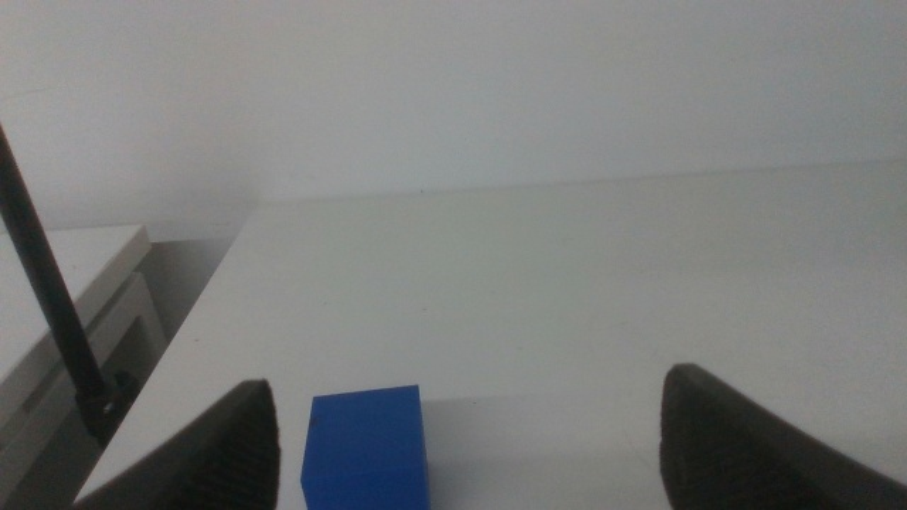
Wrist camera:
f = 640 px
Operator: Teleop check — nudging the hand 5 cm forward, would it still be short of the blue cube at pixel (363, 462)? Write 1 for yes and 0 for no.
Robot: 1
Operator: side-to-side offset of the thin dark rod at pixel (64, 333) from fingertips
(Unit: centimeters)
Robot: The side offset from the fingertips to the thin dark rod at pixel (64, 333) works out to 28 cm to the left.
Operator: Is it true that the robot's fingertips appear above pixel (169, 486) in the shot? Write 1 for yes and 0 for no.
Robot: 1.
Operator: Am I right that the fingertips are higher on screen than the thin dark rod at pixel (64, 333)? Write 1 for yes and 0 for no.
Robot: 0.
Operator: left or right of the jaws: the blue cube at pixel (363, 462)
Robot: To center on the blue cube at pixel (363, 462), the arm must translate left.
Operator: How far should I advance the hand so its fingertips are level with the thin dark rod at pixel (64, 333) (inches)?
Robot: The along-axis distance from the fingertips to the thin dark rod at pixel (64, 333) works out to 12 in.
